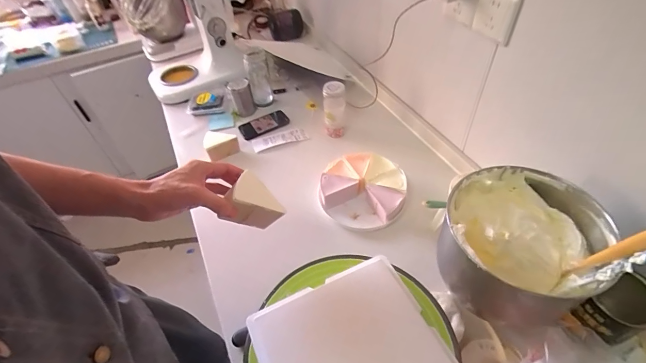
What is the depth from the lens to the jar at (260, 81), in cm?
103.8
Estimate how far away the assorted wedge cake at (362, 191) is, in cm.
78.8
